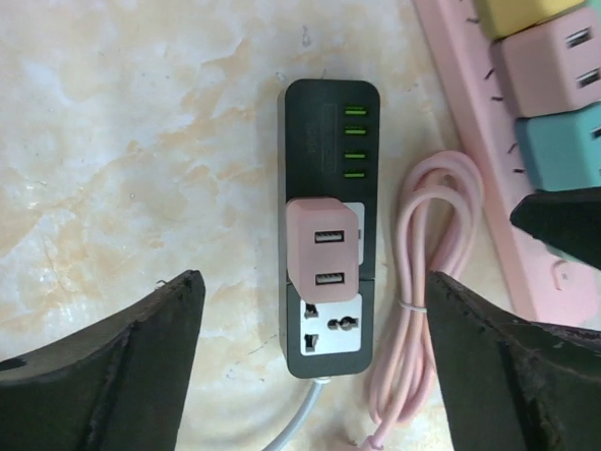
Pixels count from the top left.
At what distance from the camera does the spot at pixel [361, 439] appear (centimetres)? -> 28.8 cm
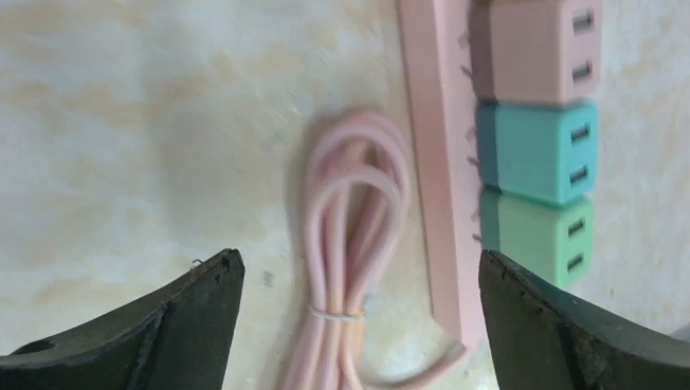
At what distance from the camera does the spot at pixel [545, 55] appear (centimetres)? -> 16.7 cm
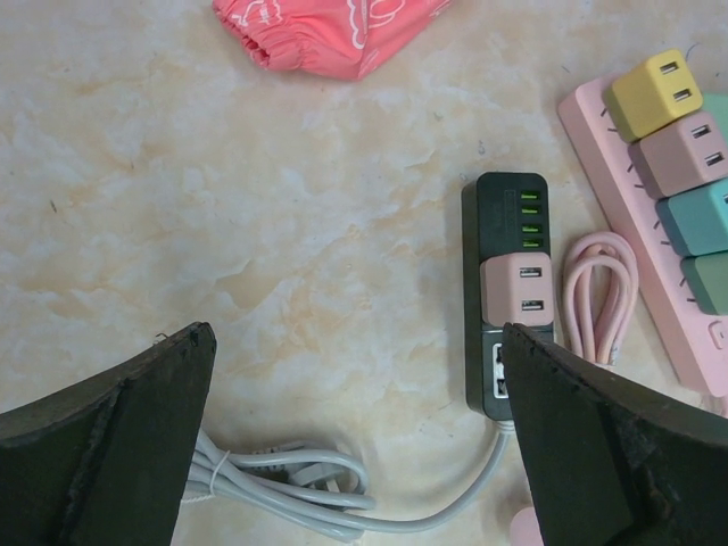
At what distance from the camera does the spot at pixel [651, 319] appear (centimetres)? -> 35.5 cm
